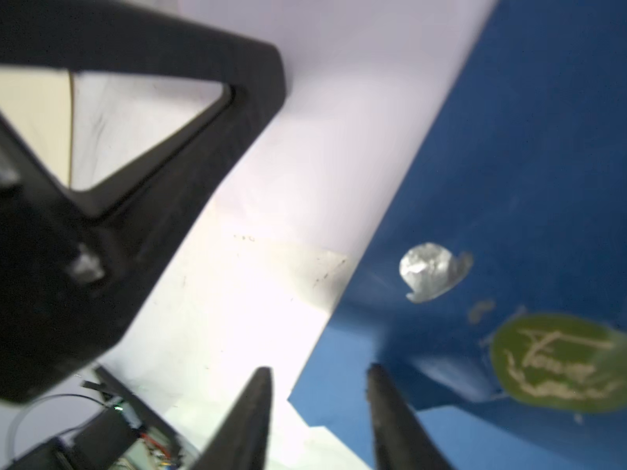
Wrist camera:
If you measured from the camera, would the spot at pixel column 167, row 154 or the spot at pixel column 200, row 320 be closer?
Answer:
The spot at pixel column 167, row 154
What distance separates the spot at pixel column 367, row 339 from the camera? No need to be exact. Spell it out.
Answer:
Ten centimetres
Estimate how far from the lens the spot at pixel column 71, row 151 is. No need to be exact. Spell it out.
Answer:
Eighteen centimetres
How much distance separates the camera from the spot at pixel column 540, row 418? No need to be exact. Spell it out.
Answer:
Eight centimetres
